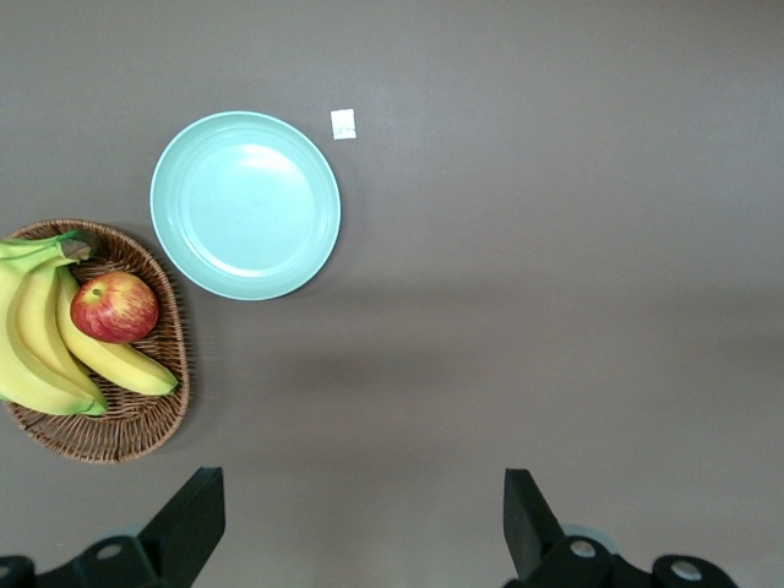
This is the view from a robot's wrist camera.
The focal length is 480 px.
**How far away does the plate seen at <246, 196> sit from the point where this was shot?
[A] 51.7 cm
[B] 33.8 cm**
A

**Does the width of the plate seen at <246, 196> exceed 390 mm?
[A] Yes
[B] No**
B

